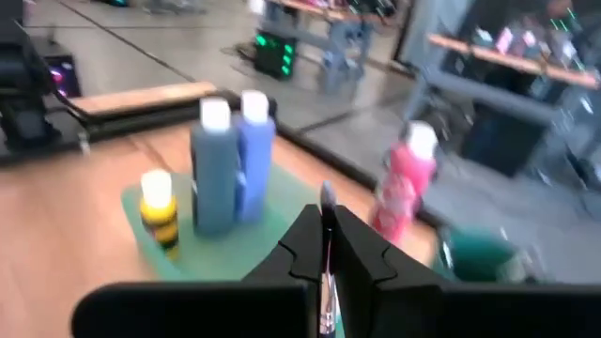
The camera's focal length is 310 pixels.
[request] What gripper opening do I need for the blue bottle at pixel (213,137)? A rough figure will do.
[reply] About 0.05 meters.
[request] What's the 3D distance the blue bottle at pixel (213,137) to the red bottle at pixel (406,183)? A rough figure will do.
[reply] About 0.22 meters.
